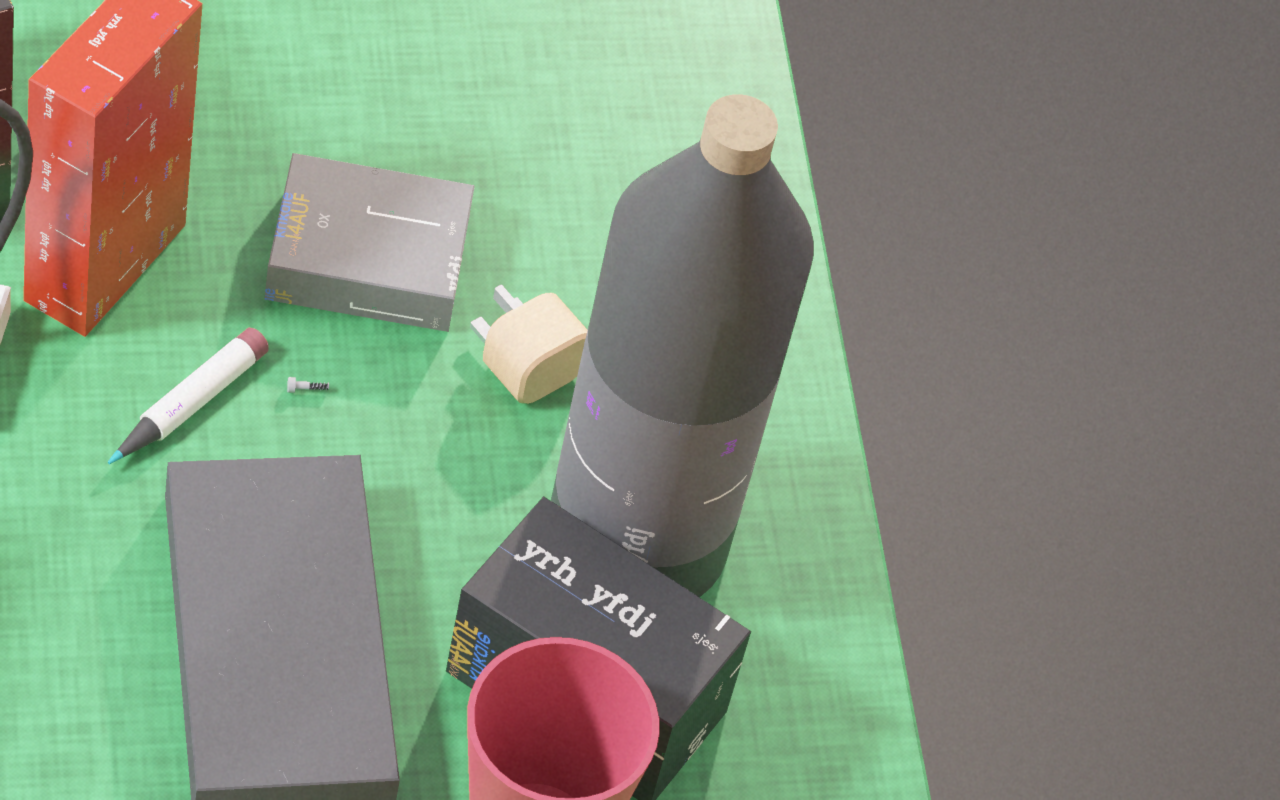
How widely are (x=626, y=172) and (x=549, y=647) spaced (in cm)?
36.6

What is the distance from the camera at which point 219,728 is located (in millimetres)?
1781

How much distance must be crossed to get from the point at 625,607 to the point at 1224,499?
4.557 feet

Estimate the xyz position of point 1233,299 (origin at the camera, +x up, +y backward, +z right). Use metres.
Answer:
(0.081, -3.223, 0.476)

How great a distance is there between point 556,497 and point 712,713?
0.419 ft

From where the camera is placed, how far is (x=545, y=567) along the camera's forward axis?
70.97 inches

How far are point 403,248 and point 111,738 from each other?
0.967 ft

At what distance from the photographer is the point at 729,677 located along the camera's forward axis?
1.815 meters

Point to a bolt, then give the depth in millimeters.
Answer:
(304, 385), 1924 millimeters

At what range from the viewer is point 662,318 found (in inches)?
67.00

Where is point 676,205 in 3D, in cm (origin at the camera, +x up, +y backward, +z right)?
(8.1, -168.1, 1.5)

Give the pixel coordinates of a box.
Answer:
[109, 155]

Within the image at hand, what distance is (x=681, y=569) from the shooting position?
6.093ft

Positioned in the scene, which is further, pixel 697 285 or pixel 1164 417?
pixel 1164 417

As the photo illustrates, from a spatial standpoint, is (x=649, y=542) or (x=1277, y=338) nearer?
(x=649, y=542)

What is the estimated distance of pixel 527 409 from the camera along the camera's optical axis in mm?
1941

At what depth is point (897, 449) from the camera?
309.2cm

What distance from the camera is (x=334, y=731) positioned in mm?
1788

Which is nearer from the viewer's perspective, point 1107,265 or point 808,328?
point 808,328
